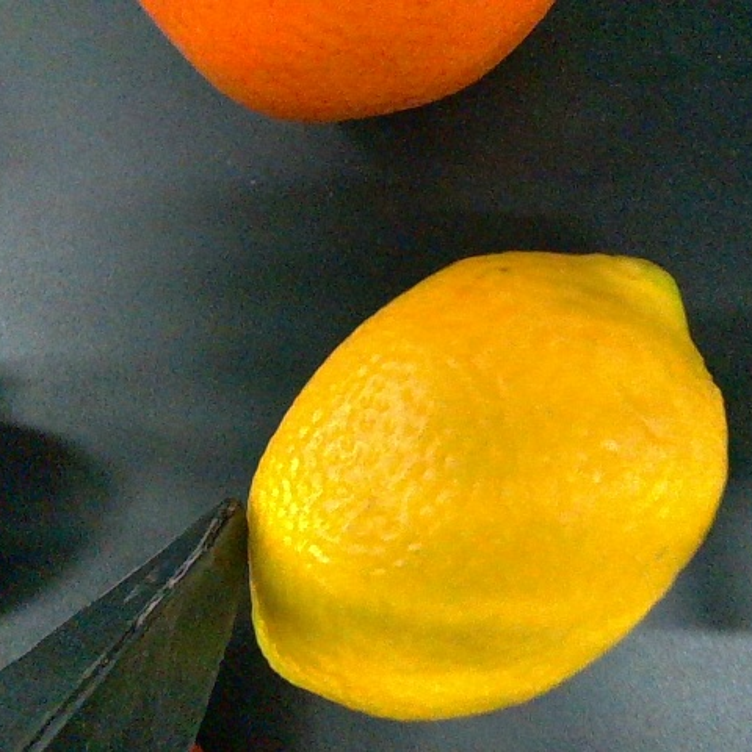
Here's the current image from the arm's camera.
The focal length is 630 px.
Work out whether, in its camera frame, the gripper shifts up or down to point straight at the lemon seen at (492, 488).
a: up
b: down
a

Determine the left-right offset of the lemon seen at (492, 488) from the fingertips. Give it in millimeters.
Left: 2 mm

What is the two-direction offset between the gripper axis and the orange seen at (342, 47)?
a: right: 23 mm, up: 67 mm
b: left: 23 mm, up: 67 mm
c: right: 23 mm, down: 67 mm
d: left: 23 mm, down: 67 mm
b

